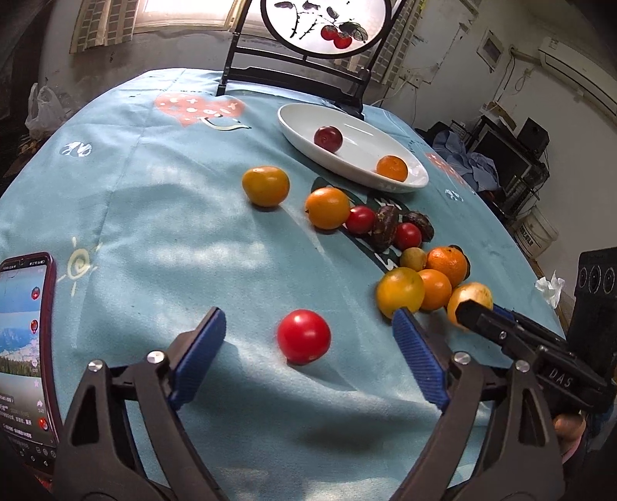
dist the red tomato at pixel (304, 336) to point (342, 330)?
46 millimetres
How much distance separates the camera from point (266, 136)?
302 millimetres
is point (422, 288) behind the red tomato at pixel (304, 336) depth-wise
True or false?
true
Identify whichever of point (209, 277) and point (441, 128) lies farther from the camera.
point (441, 128)
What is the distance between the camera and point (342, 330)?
152 millimetres
